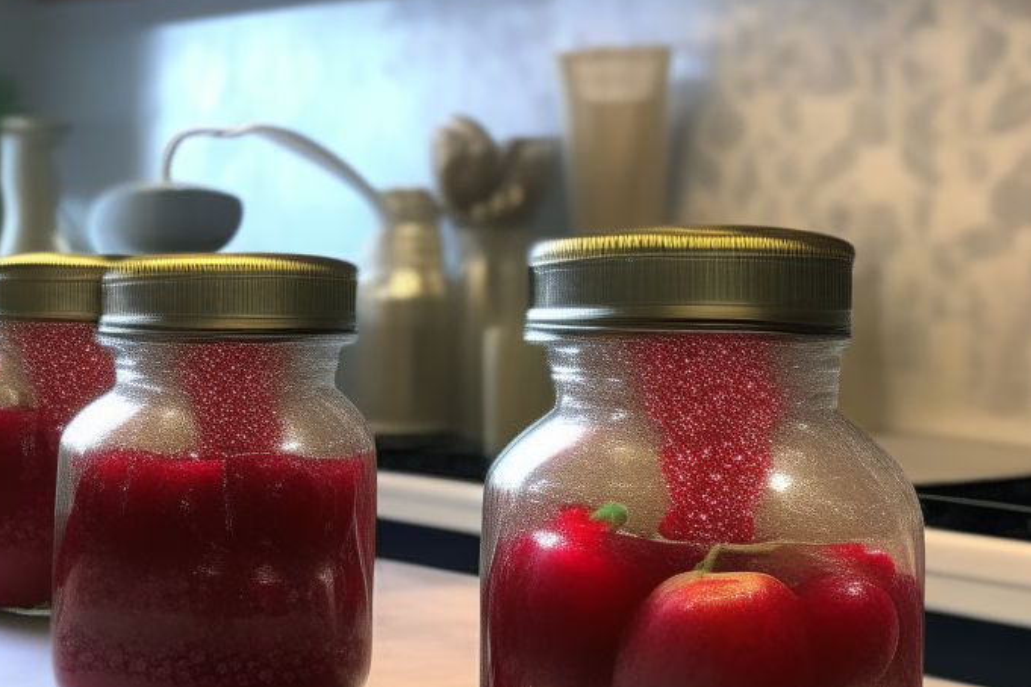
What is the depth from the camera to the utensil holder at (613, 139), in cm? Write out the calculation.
Edge pixels: (610, 47), (626, 229)
Actual span parallel to the image plane ≈ 20.0 cm
Span in the image = √((626 - 610)² + (229 - 47)²) = 183 px
Focal length ≈ 1670 px
Distance = focal length × actual span / span in the image = 1670 × 20.0 / 183 = 182.5 cm
